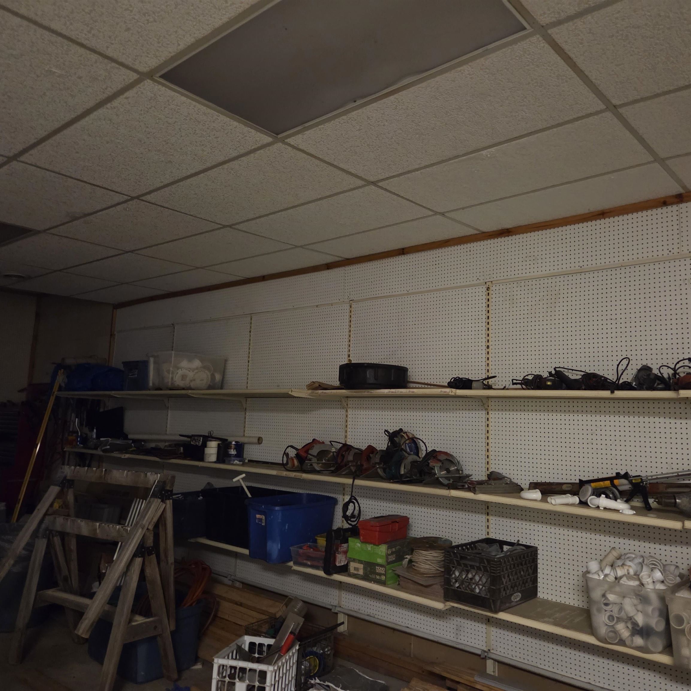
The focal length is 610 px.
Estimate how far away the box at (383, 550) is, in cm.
393.1
